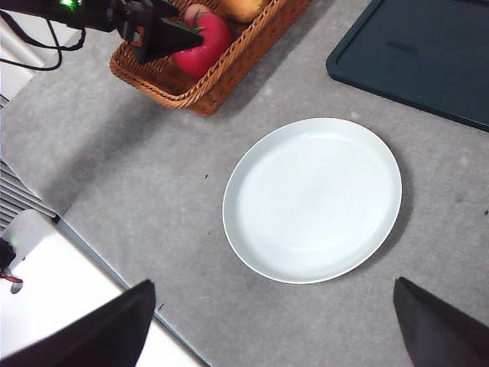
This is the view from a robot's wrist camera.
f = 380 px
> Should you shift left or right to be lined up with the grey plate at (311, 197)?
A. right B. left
A
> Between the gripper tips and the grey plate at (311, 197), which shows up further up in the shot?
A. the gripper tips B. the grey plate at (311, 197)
B
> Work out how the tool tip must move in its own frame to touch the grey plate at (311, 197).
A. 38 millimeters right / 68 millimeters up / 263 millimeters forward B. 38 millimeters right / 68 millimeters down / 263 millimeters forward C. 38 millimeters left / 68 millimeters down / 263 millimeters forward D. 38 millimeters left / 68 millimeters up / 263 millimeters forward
B
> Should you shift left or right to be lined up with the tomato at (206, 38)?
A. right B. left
B
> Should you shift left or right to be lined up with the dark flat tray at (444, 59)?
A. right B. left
A
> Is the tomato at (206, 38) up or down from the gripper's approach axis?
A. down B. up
B
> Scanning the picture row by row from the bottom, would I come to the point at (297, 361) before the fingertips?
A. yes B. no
A
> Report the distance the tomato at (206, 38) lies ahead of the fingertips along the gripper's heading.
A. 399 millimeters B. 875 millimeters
A
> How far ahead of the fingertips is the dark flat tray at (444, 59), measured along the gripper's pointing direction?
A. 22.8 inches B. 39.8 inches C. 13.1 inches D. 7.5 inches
C
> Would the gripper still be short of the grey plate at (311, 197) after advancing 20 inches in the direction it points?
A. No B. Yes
A
